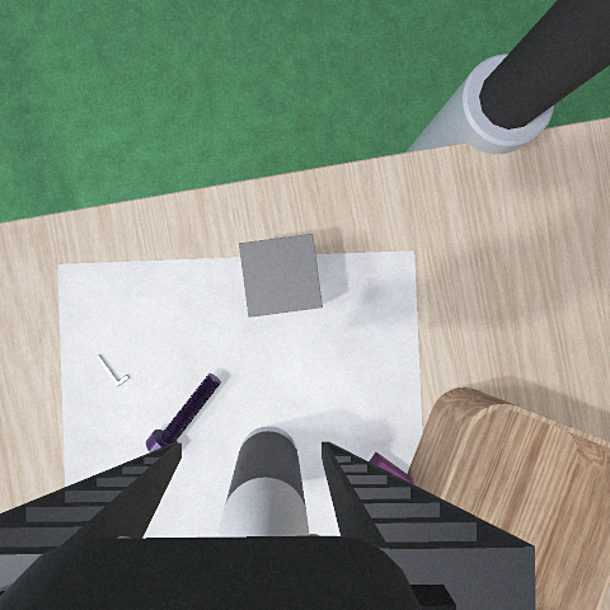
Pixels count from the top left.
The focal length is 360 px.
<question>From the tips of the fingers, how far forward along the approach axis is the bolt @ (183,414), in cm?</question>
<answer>18.1 centimetres</answer>
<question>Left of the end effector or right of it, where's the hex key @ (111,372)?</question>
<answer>Left</answer>
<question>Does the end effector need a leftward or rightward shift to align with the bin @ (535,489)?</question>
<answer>Right</answer>
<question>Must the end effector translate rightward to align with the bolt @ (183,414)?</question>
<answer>No</answer>
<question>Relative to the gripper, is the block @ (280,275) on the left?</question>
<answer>No</answer>
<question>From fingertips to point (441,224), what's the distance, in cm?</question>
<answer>30.9 centimetres</answer>
